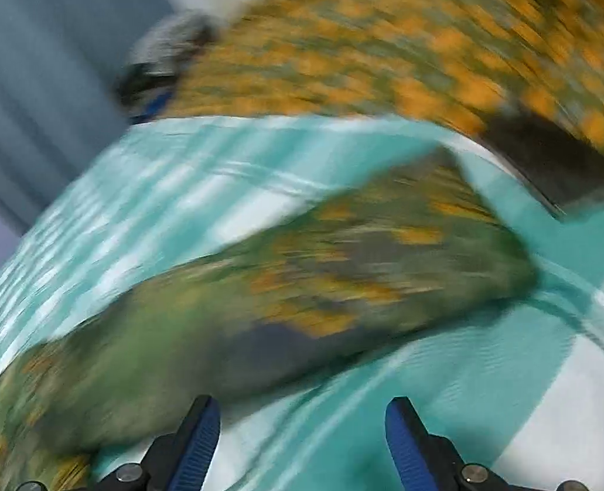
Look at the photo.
> Give the depth of the surface at <97, 278> relative to the camera. In centimetres, please. Reply in plain English.
The surface at <97, 278> sits about 51.0 centimetres away.
> Find the distance between the surface at <24, 205> and the surface at <97, 278>. In centimetres, please. Reply in plain English.
Straight line: 206.9 centimetres.
> Depth estimate for the surface at <231, 376>, please. In centimetres, please. Reply in plain English.
It's 19.4 centimetres away.
> Along the viewing direction, how far away is the surface at <142, 219> in centimetres? Reply in plain English.
The surface at <142, 219> sits about 57.5 centimetres away.
> depth from camera for the surface at <61, 216>
In centimetres, please. Reply in plain English.
Depth: 111.2 centimetres.
> How far is the surface at <24, 205> from me, looking through this camera in centimetres? Reply in plain English.
Around 187.7 centimetres.
